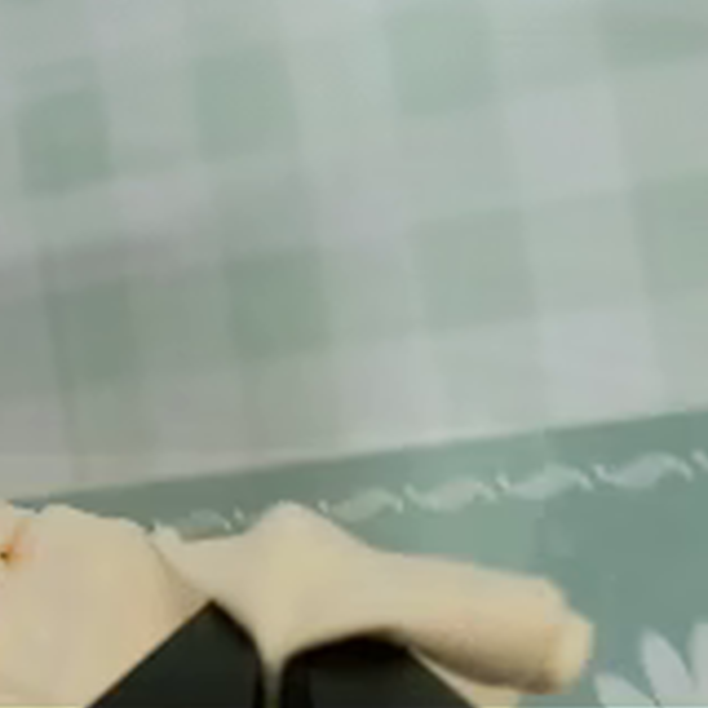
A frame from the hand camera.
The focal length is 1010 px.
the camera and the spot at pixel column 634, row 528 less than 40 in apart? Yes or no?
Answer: Yes
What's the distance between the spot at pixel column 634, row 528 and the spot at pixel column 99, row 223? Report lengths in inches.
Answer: 9.5 in
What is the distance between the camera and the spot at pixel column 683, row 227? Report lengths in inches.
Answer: 15.1 in
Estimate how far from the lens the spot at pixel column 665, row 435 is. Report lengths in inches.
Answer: 14.8 in
